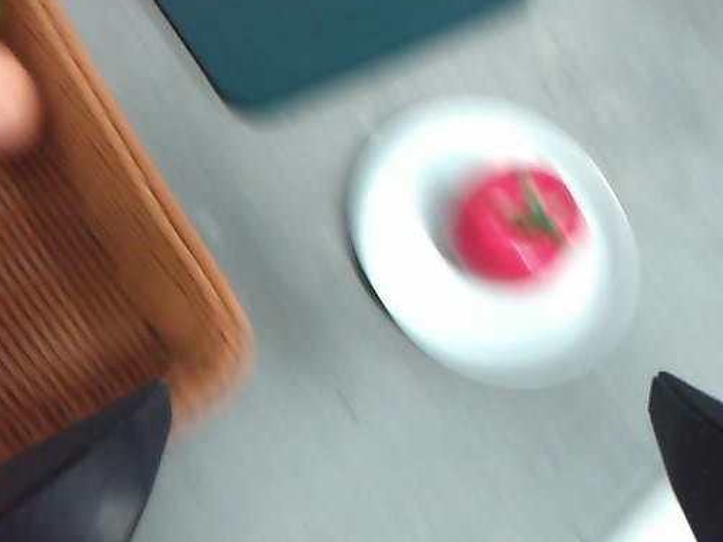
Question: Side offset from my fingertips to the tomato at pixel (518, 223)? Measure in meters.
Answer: 0.060 right

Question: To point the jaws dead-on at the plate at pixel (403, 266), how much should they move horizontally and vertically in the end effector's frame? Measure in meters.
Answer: 0.007 left / 0.087 down

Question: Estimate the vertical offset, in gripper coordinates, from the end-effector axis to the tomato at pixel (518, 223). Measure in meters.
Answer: 0.052 down

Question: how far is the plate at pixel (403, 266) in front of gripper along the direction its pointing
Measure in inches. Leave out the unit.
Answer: 10.5

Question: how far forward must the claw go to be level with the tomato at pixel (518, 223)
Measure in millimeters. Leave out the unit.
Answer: 248

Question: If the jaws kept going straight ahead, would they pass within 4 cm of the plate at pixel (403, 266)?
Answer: nope

